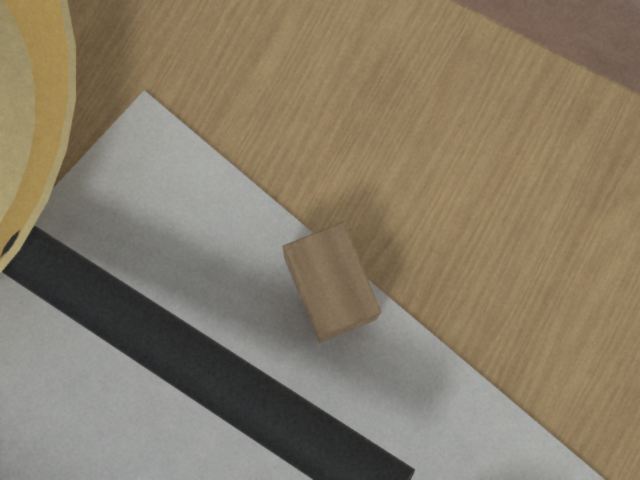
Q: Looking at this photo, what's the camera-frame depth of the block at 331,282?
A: About 38.5 cm.
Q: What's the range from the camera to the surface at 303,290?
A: About 38.4 cm.
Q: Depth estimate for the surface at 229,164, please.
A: About 42.7 cm.
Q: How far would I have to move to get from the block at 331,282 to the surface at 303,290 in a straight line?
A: About 1.1 cm.
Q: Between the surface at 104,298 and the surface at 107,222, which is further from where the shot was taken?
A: The surface at 107,222.
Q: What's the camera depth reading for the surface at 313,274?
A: About 38.6 cm.
